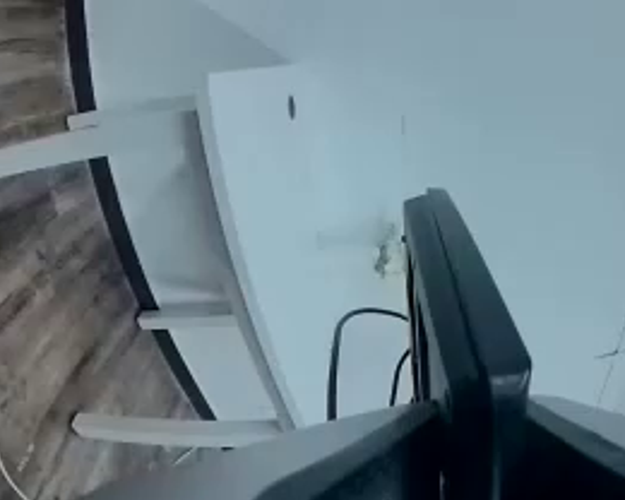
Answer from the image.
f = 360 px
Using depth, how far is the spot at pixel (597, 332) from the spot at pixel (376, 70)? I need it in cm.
That's roughly 158.6 cm.

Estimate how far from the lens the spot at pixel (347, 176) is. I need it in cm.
Its depth is about 119.3 cm.

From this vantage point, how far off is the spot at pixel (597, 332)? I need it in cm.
Somewhere near 138.8 cm.

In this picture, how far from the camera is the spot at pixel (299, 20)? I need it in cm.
99.2 cm or so.

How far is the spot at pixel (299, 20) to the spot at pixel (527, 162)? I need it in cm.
~87.3 cm

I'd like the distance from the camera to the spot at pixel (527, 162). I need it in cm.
Depth: 106.0 cm.

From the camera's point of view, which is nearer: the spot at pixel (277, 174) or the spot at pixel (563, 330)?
The spot at pixel (277, 174) is nearer the lens.

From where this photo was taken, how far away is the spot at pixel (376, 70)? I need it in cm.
Roughly 101.9 cm.

